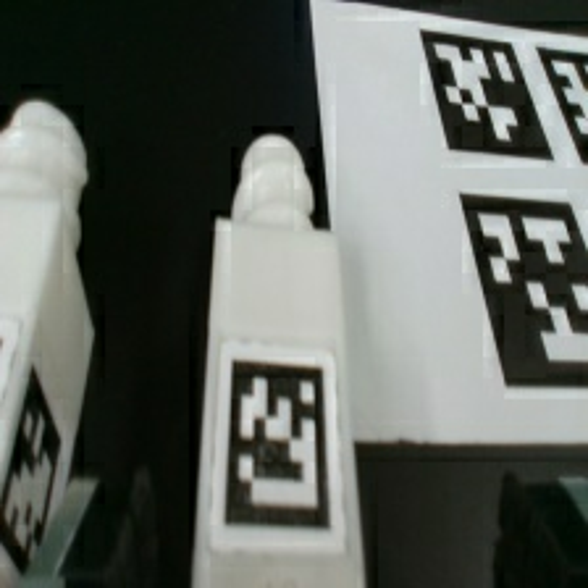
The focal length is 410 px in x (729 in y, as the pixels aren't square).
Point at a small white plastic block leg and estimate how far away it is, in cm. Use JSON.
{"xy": [279, 489], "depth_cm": 7.9}
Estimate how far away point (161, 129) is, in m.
0.154
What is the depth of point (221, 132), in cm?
15.8
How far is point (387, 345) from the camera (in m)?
0.132
